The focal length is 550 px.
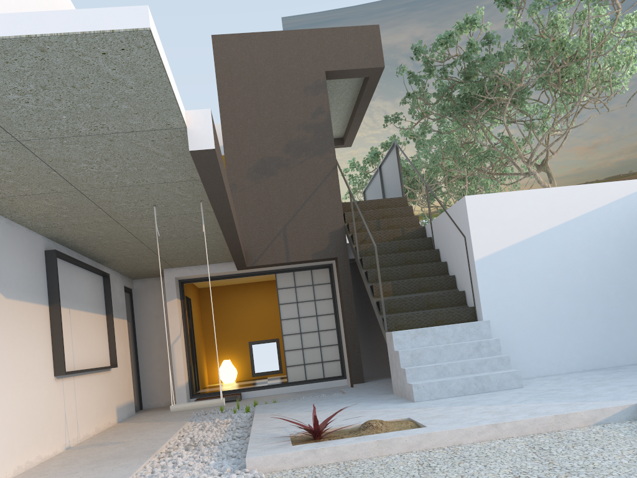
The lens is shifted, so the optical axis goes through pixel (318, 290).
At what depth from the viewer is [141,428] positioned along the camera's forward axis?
6.60 m

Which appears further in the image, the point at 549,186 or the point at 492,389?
the point at 549,186

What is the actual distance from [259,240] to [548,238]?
412 centimetres

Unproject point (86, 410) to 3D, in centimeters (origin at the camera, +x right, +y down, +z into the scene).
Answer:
(-267, 137, 631)

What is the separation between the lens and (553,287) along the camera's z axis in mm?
6609

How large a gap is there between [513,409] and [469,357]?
167 centimetres

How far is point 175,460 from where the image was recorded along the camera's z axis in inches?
174

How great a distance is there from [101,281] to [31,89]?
198 inches

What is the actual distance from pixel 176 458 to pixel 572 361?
15.4 ft

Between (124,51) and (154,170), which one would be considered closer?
(124,51)

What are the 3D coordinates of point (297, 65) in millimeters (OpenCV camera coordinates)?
(-335, -3619, 8828)

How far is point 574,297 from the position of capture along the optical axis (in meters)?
6.62

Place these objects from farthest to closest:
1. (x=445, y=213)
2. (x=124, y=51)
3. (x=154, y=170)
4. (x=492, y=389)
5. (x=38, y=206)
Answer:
(x=445, y=213), (x=492, y=389), (x=38, y=206), (x=154, y=170), (x=124, y=51)

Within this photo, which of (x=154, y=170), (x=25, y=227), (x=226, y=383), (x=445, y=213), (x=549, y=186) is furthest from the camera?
(x=226, y=383)

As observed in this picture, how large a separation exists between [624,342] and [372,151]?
31.5 ft

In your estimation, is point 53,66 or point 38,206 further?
point 38,206

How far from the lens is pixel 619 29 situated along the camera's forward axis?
898 centimetres

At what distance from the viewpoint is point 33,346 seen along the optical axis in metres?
5.10

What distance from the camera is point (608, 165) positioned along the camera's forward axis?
18.7 meters

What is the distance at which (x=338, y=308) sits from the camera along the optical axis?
9.17m

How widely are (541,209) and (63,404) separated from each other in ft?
19.2

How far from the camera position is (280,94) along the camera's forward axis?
8749 millimetres

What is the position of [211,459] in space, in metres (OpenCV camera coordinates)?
(-0.84, 1.32, 4.30)
